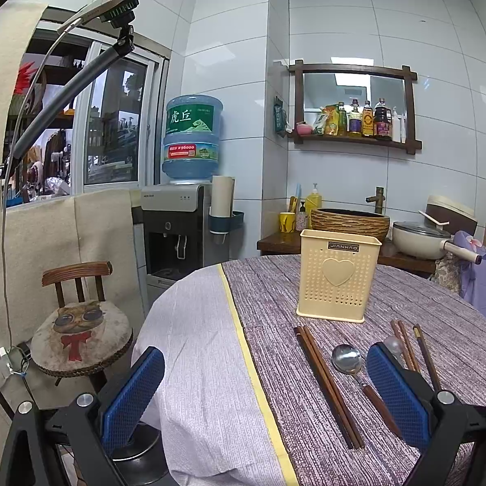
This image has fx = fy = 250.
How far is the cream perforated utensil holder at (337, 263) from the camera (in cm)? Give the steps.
Actual span ≈ 12.9 cm
Edge pixels: (300, 272), (371, 280)
Span in the image = √((371 - 300)² + (280 - 272)²) = 71 px
Depth = focal length · actual span / span in the image = 250 · 12.9 / 71 = 45.4 cm
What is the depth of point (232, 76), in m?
0.95
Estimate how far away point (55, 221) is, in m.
0.63
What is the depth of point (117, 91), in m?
0.77
